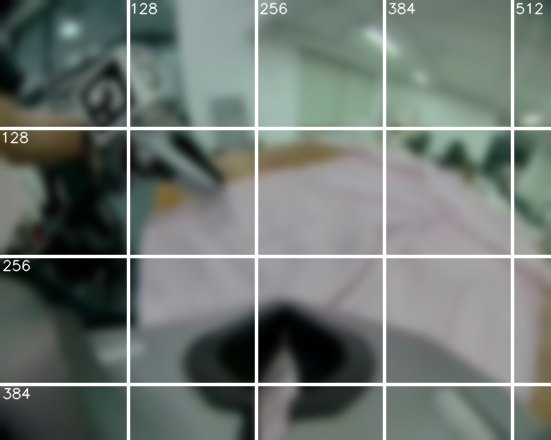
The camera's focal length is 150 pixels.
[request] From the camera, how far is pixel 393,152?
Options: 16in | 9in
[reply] 16in
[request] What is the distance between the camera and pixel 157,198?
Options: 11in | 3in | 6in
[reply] 11in
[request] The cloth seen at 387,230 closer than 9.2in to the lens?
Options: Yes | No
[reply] Yes
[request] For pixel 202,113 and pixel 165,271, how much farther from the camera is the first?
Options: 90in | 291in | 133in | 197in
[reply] 90in
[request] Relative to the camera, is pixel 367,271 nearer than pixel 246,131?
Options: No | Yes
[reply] Yes
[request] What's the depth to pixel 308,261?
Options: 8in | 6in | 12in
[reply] 6in
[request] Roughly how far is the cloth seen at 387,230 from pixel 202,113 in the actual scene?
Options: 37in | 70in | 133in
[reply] 133in
